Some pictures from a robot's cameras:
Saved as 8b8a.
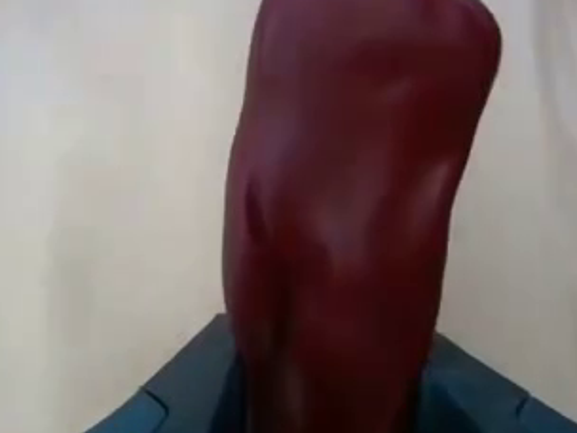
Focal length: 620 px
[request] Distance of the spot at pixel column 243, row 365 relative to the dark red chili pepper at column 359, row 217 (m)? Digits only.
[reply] 0.027
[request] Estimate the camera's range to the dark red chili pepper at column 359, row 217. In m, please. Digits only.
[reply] 0.081
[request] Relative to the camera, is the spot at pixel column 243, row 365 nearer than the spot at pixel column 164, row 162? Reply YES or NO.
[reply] YES
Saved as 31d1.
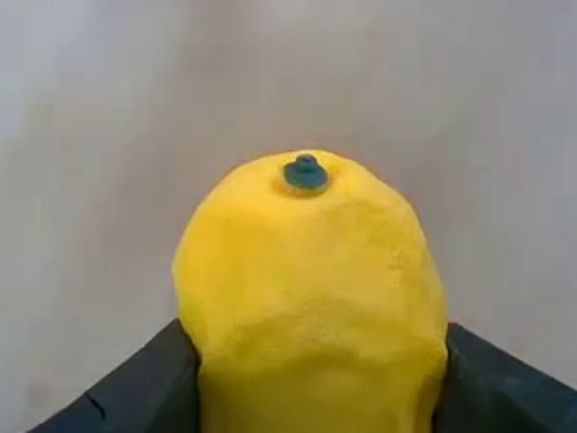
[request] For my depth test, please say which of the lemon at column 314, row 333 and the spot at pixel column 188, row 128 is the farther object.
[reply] spot at pixel column 188, row 128
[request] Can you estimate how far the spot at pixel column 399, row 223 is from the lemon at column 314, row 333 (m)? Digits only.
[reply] 0.022
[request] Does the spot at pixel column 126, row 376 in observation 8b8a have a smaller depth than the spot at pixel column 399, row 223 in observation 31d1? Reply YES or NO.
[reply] NO
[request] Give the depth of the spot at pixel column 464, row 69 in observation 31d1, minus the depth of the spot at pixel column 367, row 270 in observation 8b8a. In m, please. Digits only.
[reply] 0.083
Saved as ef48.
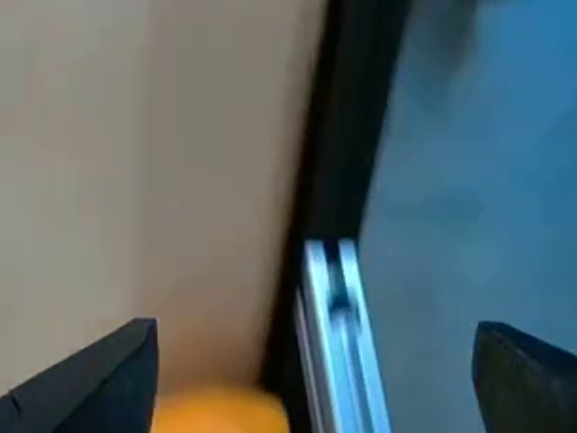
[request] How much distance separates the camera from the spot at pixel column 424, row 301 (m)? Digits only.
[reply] 0.246
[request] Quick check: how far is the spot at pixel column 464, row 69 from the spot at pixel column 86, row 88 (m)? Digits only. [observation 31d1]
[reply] 0.098
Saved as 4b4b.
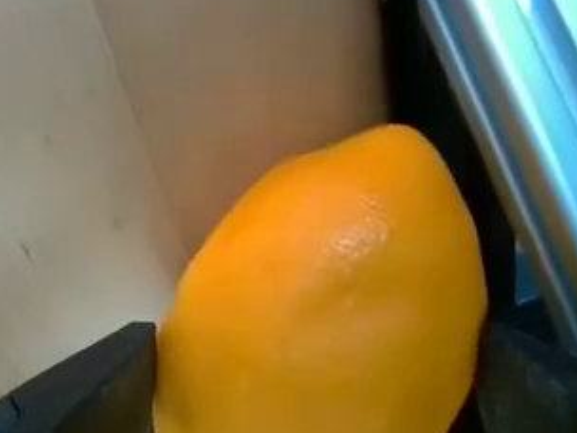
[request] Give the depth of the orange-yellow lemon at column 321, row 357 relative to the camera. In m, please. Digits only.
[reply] 0.094
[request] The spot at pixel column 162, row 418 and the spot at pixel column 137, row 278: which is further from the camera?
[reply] spot at pixel column 137, row 278
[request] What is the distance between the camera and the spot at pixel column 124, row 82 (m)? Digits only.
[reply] 0.111
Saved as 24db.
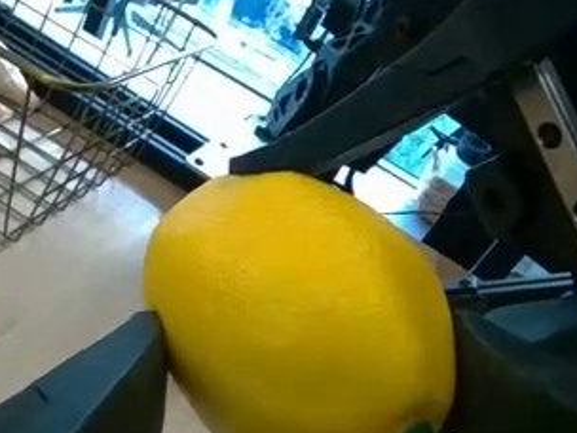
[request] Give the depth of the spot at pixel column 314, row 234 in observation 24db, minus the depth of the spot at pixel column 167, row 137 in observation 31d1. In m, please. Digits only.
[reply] -0.062
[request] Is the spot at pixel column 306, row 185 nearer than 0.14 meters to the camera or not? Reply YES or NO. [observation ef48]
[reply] NO
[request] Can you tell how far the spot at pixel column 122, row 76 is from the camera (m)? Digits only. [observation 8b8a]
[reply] 0.179
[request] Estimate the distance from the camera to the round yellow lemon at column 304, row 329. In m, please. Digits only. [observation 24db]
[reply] 0.092
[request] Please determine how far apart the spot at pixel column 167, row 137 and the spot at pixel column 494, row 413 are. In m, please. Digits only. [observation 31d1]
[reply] 0.115
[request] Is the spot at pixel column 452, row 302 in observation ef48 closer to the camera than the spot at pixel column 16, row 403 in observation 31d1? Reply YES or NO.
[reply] NO
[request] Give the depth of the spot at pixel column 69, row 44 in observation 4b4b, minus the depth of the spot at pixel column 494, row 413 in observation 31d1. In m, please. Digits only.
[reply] 0.034
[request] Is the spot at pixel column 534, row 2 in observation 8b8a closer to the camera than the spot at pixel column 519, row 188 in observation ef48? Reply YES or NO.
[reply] YES
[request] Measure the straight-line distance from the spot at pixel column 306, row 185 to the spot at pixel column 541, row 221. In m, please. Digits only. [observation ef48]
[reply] 0.108
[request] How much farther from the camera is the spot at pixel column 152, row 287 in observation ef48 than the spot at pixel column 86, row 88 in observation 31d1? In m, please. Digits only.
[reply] 0.043
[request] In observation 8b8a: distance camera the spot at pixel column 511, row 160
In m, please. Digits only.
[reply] 0.185
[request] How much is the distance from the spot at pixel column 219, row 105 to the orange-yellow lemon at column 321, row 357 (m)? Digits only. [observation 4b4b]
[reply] 0.052
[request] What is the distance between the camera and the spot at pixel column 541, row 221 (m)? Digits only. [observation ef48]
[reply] 0.255
